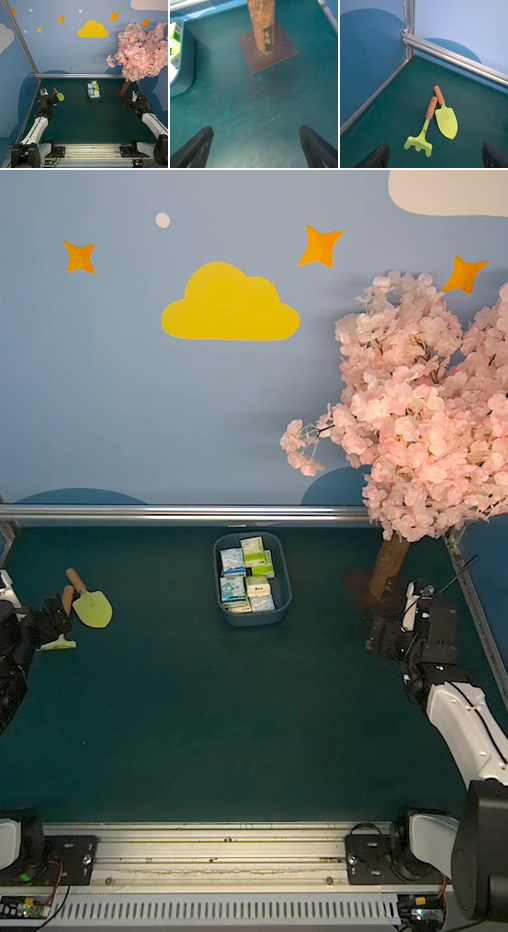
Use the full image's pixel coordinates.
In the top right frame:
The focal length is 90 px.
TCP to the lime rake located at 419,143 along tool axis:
0.10 m
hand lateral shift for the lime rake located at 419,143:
left: 0.04 m
